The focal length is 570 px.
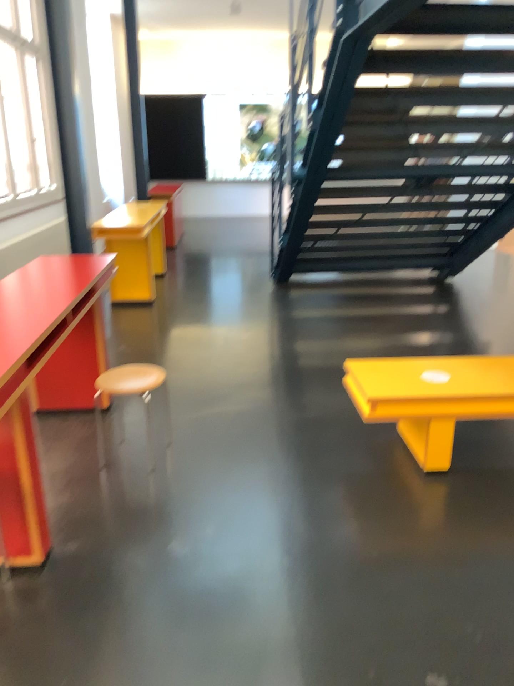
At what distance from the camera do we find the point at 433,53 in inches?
132

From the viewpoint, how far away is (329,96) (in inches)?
136

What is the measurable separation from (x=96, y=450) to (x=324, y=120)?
8.12ft

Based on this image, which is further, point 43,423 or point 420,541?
point 43,423

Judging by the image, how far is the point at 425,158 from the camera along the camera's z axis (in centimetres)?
453

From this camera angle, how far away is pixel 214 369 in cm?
427

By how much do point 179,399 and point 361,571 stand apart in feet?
6.18

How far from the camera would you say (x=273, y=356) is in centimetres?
452

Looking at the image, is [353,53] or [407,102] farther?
[407,102]

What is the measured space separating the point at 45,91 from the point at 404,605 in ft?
13.3

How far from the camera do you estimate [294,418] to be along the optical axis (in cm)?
351

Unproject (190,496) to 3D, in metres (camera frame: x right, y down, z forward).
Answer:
(-0.32, 0.77, 2.71)

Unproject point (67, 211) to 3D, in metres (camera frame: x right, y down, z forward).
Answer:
(-1.48, -0.97, 4.43)

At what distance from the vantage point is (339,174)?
477cm

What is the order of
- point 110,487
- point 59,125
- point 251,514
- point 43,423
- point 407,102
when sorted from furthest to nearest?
point 59,125 → point 407,102 → point 43,423 → point 110,487 → point 251,514

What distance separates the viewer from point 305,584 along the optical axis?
2.15 meters

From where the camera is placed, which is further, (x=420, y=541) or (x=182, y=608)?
(x=420, y=541)

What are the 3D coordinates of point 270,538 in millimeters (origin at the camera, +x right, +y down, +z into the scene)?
(62, 862, 2406)

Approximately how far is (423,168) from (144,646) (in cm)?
409

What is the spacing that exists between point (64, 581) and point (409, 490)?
1593 millimetres

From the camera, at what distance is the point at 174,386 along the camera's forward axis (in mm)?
3988

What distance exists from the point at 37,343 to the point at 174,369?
2124 millimetres

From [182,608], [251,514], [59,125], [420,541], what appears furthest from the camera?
[59,125]
